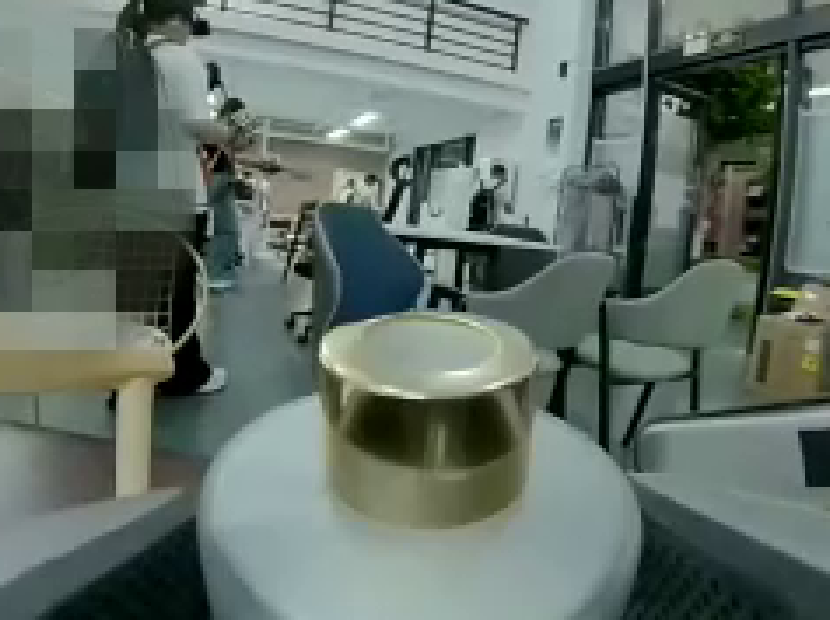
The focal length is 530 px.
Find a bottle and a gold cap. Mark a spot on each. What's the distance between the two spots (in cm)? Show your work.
Bottle: pixel (418, 555), depth ~ 6.0 cm
Gold cap: pixel (429, 401), depth ~ 5.9 cm
Difference across the image ~ 2.1 cm
Depth difference = 6.0 - 5.9 = 0.1 cm
Straight-line distance = sqrt(difference across the image**2 + depth difference**2) = sqrt(2.1**2 + 0.1**2) = 2.1 cm
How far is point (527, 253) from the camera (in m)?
2.054
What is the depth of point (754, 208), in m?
4.336
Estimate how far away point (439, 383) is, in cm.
6.1
